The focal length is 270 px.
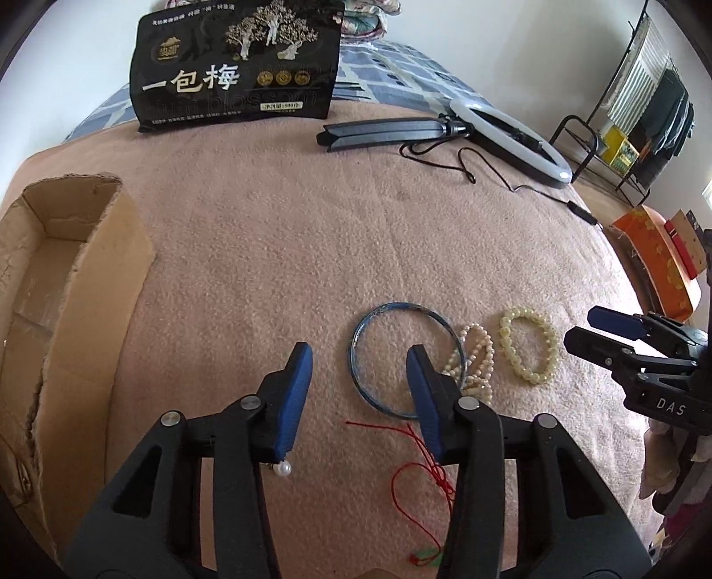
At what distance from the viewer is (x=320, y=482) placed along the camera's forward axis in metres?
0.105

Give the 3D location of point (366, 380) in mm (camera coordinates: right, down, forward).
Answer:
(5, 53, 138)

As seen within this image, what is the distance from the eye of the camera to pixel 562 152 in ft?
4.942

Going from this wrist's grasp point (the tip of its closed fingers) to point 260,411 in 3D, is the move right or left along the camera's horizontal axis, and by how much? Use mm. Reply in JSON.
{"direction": "left", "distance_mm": 29}

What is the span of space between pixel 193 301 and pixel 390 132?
24.3cm

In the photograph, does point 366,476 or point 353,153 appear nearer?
point 366,476

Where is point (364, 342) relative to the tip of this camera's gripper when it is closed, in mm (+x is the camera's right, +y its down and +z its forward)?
(4, 0, 19)

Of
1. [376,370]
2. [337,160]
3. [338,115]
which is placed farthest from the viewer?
[338,115]

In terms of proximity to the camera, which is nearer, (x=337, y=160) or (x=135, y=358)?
(x=135, y=358)

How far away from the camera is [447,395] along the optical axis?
8.2 cm

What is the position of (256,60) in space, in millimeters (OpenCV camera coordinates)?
(-105, -230, 204)

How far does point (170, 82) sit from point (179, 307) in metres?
0.244

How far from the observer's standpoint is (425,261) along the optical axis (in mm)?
191

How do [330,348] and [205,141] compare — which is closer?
[330,348]

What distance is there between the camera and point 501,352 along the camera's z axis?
16.3 centimetres

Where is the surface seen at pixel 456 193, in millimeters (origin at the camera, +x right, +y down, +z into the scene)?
(97, -85, 247)

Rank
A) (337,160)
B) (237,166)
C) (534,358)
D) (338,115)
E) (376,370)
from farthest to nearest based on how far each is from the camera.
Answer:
1. (338,115)
2. (337,160)
3. (237,166)
4. (534,358)
5. (376,370)

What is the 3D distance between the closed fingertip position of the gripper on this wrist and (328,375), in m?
0.021

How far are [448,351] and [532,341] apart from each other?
0.253ft

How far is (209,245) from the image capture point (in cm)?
16.2

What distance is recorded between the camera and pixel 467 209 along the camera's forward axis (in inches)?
9.37

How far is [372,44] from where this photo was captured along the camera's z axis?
2.574ft

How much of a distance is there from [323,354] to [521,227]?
0.234 metres

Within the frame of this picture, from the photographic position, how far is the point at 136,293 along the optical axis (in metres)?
0.128

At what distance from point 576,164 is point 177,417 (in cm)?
238.8

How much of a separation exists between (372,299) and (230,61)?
28.1cm

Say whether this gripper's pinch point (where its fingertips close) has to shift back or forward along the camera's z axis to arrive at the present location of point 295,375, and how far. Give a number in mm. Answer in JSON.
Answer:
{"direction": "back", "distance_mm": 36}
